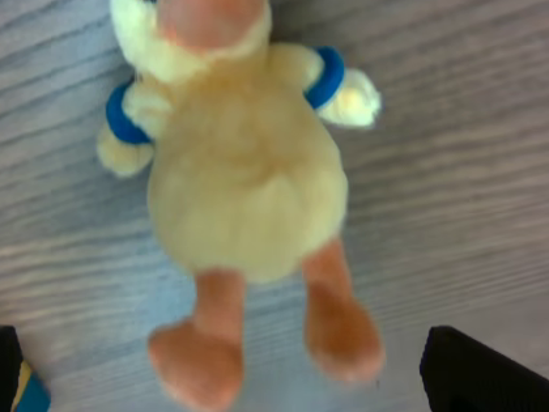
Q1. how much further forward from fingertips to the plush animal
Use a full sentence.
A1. The forward offset of the plush animal from the gripper's fingertips along the tool axis is 0.04 m.

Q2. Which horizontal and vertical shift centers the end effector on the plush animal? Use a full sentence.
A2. In the wrist camera view, aligning the jaws with the plush animal takes a move of 0.00 m left and 0.04 m up.

